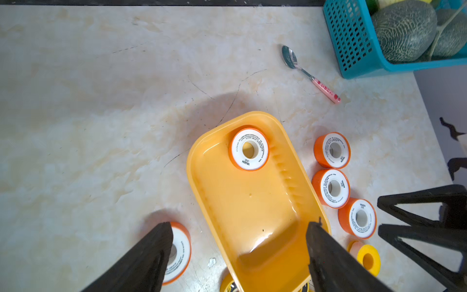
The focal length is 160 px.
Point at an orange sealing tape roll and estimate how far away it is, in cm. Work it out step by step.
Position in the image: (357, 214)
Endpoints: (351, 234), (365, 199)
Size in pixels = √((365 − 351)² + (234 − 199)²) = 38 px
True size ≈ 7.1 cm
Depth = focal length × true size / size in pixels = 160 × 7.1 / 38 = 29.9 cm
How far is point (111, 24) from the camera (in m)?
0.277
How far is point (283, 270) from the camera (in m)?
0.260
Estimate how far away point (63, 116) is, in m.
0.241
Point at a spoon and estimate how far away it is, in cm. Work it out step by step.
Position in the image: (287, 53)
Endpoints: (282, 50), (335, 103)
Size in pixels = √((335 − 282)² + (103 − 50)²) = 75 px
True size ≈ 16.6 cm
Depth = focal length × true size / size in pixels = 160 × 16.6 / 75 = 35.4 cm
